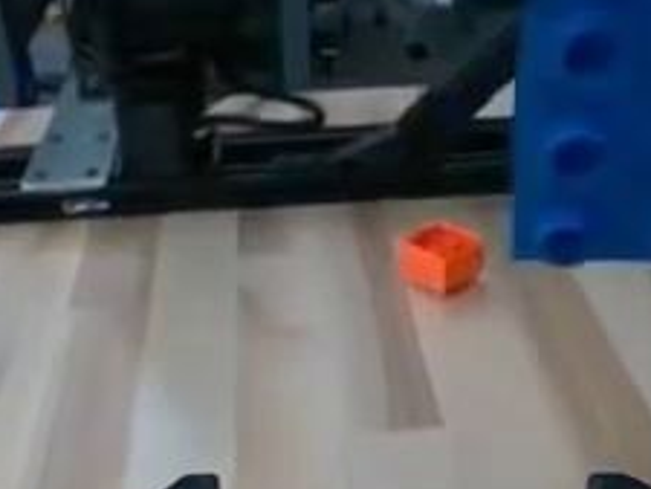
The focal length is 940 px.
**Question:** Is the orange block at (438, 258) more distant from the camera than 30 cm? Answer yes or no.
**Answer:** yes

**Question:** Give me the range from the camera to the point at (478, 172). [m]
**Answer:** That's 0.58 m.

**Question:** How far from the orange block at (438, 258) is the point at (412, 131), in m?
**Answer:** About 0.12 m, straight-line.

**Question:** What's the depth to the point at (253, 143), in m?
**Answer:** Maybe 0.61 m.

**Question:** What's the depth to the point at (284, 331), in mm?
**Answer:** It's about 456 mm away.

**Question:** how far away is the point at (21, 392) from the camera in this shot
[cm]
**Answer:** The camera is 42 cm from the point at (21, 392).

